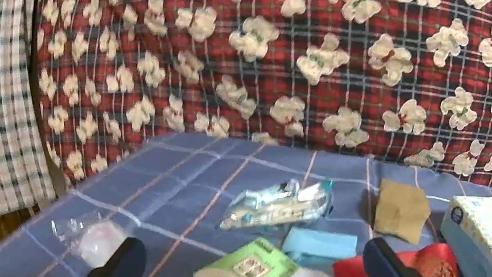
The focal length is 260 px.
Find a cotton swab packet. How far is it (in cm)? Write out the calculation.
Pixel: (278, 207)
Endpoints: (227, 208), (331, 197)
Apparent size = √((331 − 227)² + (208 − 197)²) = 105 px
Actual size ≈ 9.9 cm
Distance from the camera = focal length × actual size / apparent size = 260 × 9.9 / 105 = 24.5 cm
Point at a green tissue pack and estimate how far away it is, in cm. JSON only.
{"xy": [244, 271], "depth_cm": 17.6}
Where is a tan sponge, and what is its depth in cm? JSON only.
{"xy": [400, 211], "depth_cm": 22.8}
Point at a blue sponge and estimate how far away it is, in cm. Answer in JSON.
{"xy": [321, 245], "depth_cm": 21.1}
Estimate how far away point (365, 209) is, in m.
0.285
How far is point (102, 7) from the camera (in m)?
0.448
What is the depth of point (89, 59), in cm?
50.2
